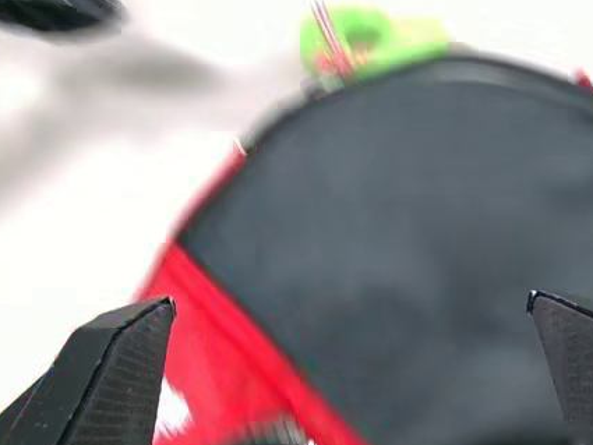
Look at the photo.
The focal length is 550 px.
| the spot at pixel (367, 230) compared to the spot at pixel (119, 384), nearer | The spot at pixel (119, 384). |
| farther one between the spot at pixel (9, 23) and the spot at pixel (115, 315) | The spot at pixel (9, 23). |
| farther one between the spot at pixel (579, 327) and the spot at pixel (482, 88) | The spot at pixel (482, 88). |
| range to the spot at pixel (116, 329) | 7.8 centimetres. |
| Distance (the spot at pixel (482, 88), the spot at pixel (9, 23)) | 19.3 centimetres. |
